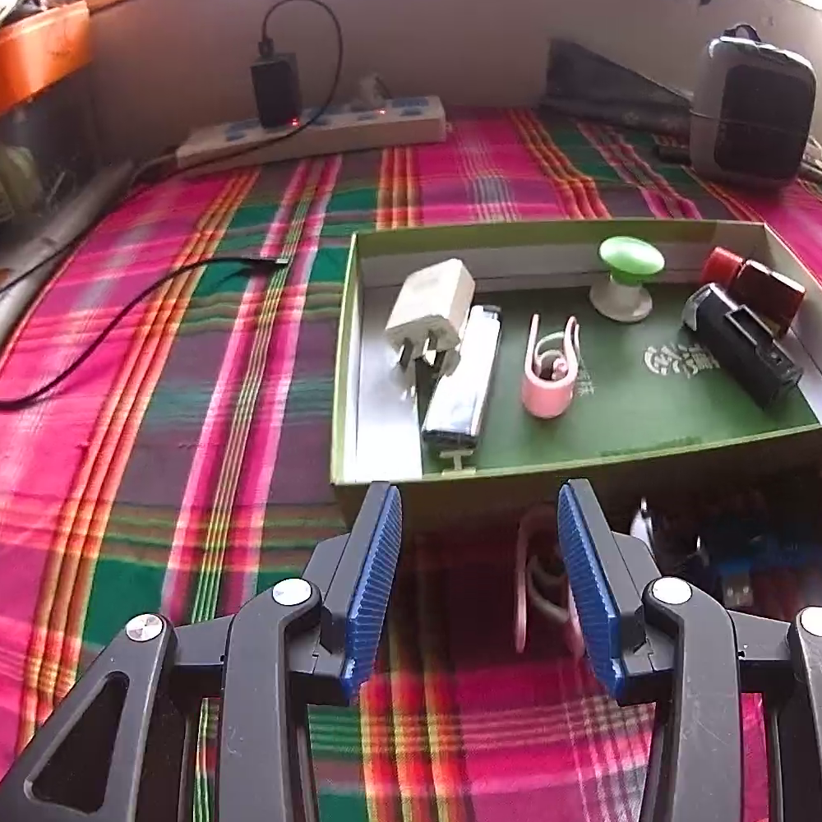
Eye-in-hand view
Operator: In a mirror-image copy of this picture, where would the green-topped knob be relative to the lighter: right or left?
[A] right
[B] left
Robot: B
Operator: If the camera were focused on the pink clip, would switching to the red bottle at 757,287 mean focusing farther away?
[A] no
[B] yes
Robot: B
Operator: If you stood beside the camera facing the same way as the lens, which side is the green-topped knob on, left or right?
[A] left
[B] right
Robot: B
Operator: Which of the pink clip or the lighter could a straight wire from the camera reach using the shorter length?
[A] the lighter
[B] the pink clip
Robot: B
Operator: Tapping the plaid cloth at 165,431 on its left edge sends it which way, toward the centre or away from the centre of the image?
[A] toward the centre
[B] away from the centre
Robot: A
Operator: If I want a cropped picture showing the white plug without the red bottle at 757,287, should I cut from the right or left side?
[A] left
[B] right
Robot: B
